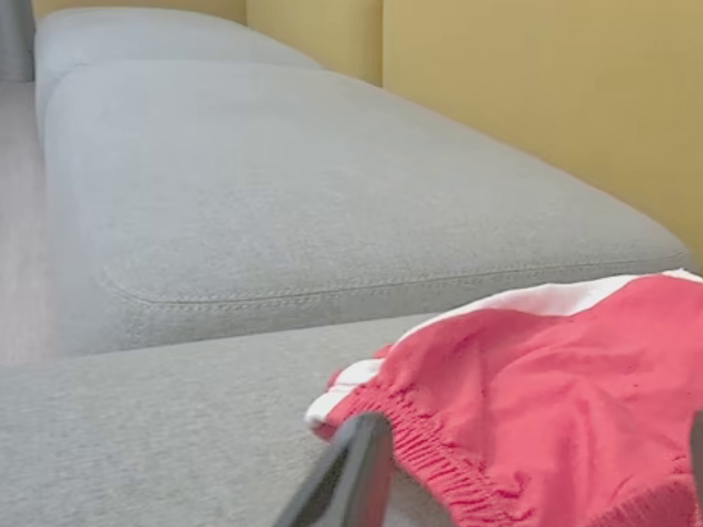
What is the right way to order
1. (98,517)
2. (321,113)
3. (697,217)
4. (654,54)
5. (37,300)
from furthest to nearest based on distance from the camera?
(37,300) → (321,113) → (654,54) → (697,217) → (98,517)

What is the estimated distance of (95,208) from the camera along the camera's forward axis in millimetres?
723

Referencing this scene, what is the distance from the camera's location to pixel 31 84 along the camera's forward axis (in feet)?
10.95

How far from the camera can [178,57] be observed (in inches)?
59.49

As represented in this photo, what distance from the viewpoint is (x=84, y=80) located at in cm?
131.9

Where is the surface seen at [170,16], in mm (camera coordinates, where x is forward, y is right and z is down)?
(2313, -464, -659)

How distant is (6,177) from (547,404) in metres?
2.00

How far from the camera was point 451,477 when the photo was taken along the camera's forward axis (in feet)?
0.72

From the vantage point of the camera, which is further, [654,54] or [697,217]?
[654,54]

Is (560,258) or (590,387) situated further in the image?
(560,258)

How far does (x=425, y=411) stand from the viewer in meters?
0.25

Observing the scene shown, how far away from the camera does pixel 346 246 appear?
0.61 m

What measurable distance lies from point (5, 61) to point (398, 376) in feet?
11.57

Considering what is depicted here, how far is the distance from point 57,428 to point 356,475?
25.4 centimetres

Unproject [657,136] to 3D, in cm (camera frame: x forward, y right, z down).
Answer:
(81.8, 34.2, -14.8)

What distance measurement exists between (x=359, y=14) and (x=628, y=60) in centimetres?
92.0

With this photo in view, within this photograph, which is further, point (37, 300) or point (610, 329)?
point (37, 300)

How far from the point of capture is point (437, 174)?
0.76m

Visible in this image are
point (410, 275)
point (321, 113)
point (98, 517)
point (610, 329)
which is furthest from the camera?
point (321, 113)

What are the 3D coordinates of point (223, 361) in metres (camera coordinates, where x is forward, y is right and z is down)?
(0.370, -0.058, 0.047)

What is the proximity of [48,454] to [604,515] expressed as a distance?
0.20 m

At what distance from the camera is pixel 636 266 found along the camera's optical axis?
0.67 meters

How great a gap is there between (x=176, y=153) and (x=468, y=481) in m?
0.65
